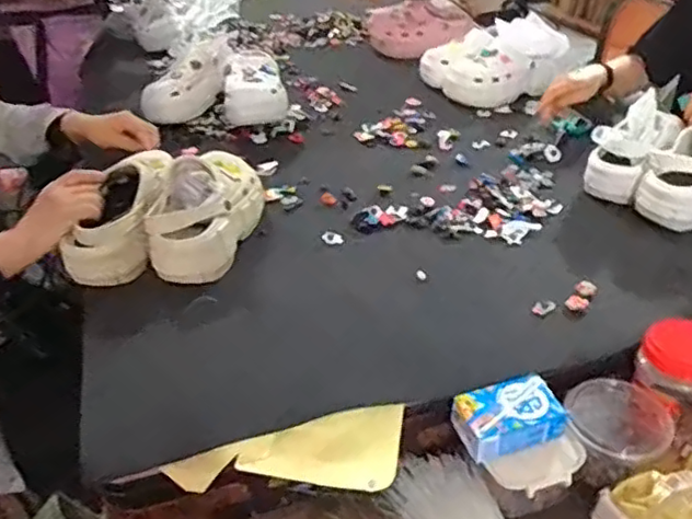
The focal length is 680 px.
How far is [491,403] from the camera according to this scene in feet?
2.38

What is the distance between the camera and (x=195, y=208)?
893mm

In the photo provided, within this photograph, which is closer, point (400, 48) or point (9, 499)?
point (9, 499)

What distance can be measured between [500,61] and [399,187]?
1.455ft

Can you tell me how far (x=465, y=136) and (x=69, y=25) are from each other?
1124mm

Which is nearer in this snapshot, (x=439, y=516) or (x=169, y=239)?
(x=439, y=516)

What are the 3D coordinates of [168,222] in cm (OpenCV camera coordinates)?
(-23.0, -4.7, 88.4)

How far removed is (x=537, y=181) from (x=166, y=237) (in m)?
0.60

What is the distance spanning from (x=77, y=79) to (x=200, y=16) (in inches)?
15.14

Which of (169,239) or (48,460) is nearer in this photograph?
(169,239)

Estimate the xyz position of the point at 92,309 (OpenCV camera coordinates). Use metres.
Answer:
(-0.337, 0.066, 0.914)

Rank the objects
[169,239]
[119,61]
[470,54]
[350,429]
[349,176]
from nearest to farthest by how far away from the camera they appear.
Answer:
[350,429], [169,239], [349,176], [470,54], [119,61]

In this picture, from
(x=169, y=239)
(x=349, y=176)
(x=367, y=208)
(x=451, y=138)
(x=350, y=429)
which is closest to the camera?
(x=350, y=429)

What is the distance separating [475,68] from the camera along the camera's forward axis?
1393 mm

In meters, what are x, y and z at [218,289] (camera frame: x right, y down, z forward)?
(-0.166, 0.039, 0.889)

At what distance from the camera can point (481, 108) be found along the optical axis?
135.4cm

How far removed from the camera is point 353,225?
1016 mm

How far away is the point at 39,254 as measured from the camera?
0.88m

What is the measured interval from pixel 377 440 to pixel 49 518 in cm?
46.7

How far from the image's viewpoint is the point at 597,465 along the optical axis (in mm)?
741

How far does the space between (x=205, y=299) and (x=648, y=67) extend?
41.63 inches

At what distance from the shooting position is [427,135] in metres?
1.28

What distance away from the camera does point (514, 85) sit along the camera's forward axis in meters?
1.36
